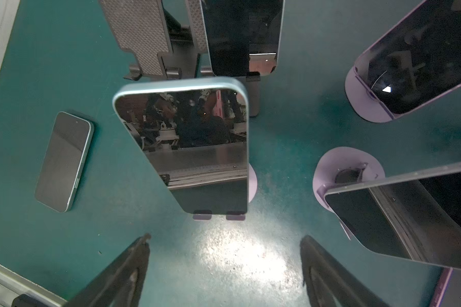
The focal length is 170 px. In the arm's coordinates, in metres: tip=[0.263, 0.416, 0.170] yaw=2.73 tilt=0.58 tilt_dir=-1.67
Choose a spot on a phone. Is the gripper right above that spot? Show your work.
Phone: at (71, 135)
Going straight down, the gripper lands at: (238, 209)
Offset right in the picture: about -0.280 m
Offset up in the picture: about 0.086 m
Picture right, in the arm's axes = (cos(yaw), sin(yaw)) = (cos(2.73), sin(2.73)) = (-0.916, 0.400)
Picture up, in the arm's axes = (-sin(yaw), cos(yaw)) = (-0.400, -0.916)
Move = offset right * picture right + offset up * picture up = -0.280 * (-0.916, 0.400) + 0.086 * (-0.400, -0.916) = (0.222, -0.191) m
Target = tip + move = (0.263, 0.416) + (0.222, -0.191) = (0.485, 0.225) m
Length of the move = sqrt(0.222^2 + (-0.191)^2) = 0.293 m
Lined up (within 0.02 m)? 0.293 >= 0.02, so no
